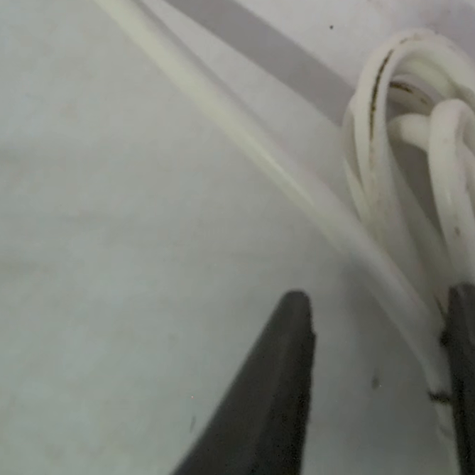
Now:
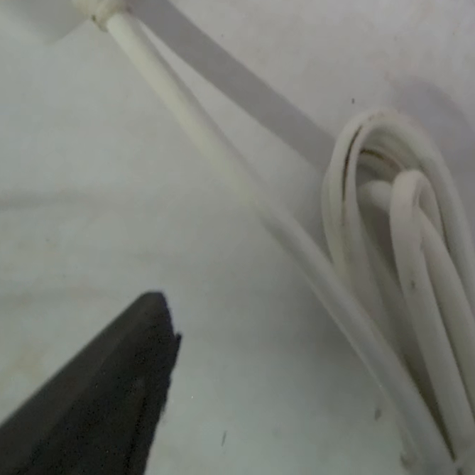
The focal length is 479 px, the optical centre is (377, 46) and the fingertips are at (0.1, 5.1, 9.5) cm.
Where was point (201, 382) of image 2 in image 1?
[162, 362]
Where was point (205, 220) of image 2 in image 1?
[161, 173]
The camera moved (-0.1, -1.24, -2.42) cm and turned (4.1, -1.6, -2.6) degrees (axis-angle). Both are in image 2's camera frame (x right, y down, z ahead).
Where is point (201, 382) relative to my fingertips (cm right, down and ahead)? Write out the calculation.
Same point in image 1: (162, 362)
Lens distortion: small
Corrected for the turn = (162, 362) rotated by (-4.1, 1.6, 2.6) degrees = (152, 399)
Shift in x = 152 - 201 = -49 px
Pixels from centre = 152 - 377 = -225 px
Depth = (focal length * move right - pixels from centre * move ahead) / shift = (479 * (-0.1) - (-225) * (-2.42)) / (-49) = (-47.9 - 544.5) / (-49) = -592.4 / (-49) = 12.1 cm
Right of the camera ≈ -4.5 cm
Down from the camera ≈ 7.9 cm
From the fingertips = (right, down, depth) - fingertips = (-4.5, 7.9, 12.1) - (0.1, 5.1, 9.5) = (-4.6, 2.8, 2.6) cm
Between the fingers? no
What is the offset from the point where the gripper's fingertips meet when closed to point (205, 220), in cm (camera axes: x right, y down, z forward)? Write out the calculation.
Same point in image 1: (161, 173)
Lens distortion: small
Corrected for the turn = (161, 173) rotated by (-4.1, 1.6, 2.6) degrees = (166, 199)
Shift in x = 166 - 205 = -39 px
Pixels from centre = 166 - 377 = -211 px
Depth = (focal length * move right - pixels from centre * move ahead) / shift = (479 * (-0.1) - (-211) * (-2.42)) / (-39) = (-47.9 - 510.62) / (-39) = -558.52 / (-39) = 14.3 cm
Right of the camera ≈ -5.1 cm
Down from the camera ≈ 4.8 cm
From the fingertips = (right, down, depth) - fingertips = (-5.1, 4.8, 14.3) - (0.1, 5.1, 9.5) = (-5.2, -0.3, 4.8) cm
Between the fingers? no
